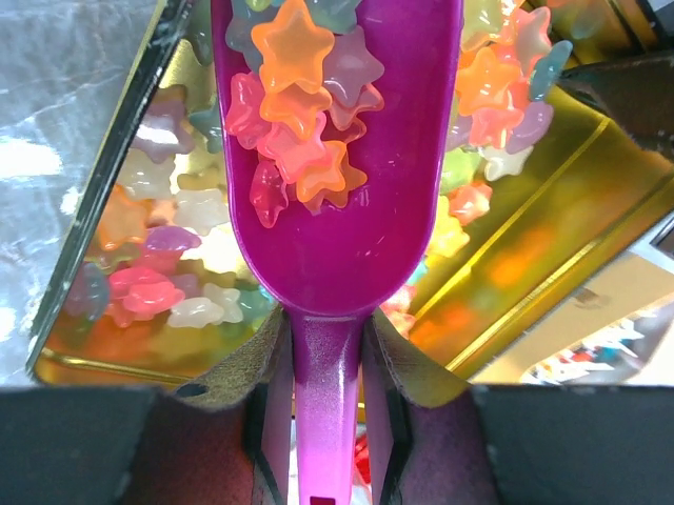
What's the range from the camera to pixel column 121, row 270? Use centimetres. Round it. about 16 centimetres
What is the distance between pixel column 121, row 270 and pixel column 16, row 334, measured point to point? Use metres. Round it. about 0.05 metres
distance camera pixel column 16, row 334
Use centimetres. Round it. about 16 centimetres
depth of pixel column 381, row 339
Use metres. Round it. about 0.10 metres
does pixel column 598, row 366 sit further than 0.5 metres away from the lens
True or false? false
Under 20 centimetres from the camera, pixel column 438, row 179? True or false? true
